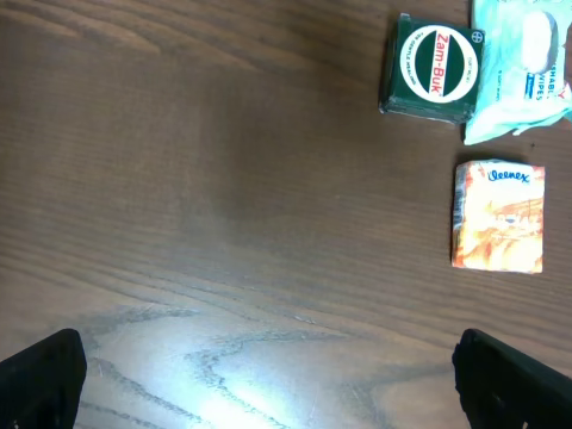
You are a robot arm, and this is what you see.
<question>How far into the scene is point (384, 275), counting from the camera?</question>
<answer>11.2 in</answer>
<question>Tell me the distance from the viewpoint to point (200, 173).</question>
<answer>11.0 in</answer>
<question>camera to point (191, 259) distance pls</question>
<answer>10.8 in</answer>
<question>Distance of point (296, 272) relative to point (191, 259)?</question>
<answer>3.0 in</answer>
